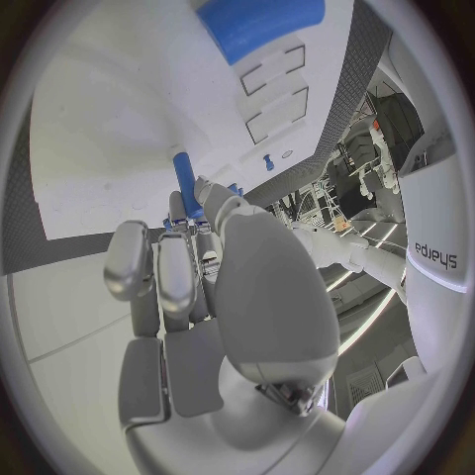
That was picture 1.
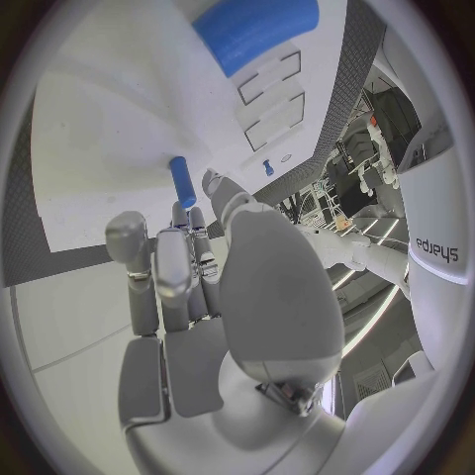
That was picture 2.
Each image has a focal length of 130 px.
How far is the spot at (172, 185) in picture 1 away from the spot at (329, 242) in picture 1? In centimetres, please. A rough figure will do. ~48 centimetres
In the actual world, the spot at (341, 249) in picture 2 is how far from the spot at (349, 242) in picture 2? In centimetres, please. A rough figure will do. ~5 centimetres
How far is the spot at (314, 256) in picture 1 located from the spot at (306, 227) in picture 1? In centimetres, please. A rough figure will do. ~8 centimetres
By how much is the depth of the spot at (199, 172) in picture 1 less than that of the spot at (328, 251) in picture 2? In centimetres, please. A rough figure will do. 22 centimetres
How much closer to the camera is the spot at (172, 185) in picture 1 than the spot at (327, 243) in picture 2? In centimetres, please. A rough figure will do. 23 centimetres
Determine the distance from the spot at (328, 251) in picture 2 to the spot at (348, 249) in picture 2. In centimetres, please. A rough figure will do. ~10 centimetres
